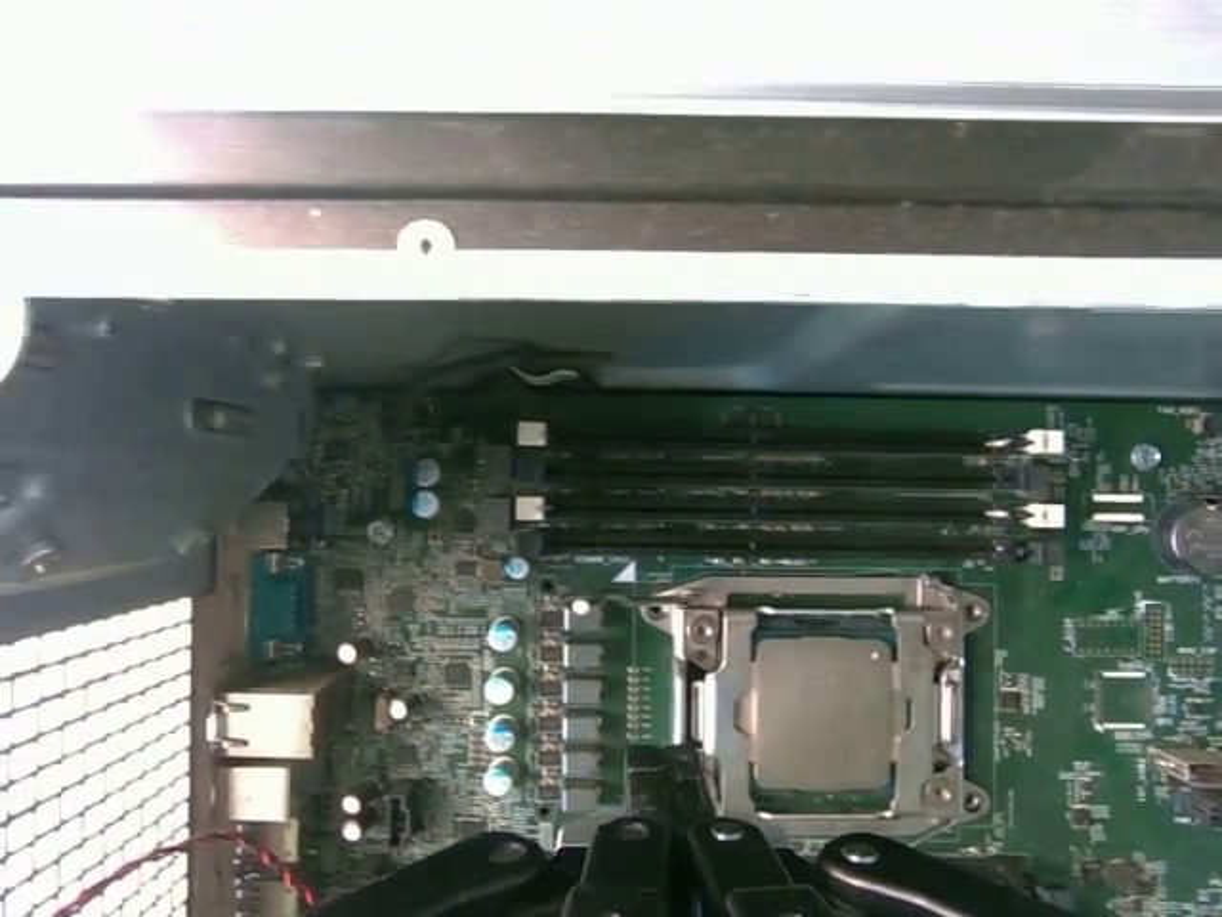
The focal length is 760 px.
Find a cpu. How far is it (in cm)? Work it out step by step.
Pixel: (823, 711)
Edge pixels: (818, 637), (818, 791)
Apparent size = 791 - 637 = 154 px
Actual size: about 4.4 cm
Depth = focal length * actual size / apparent size = 760 * 4.4 / 154 = 21.7 cm
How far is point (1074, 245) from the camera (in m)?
0.075
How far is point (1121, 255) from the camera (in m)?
0.076
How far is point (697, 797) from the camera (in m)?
0.126
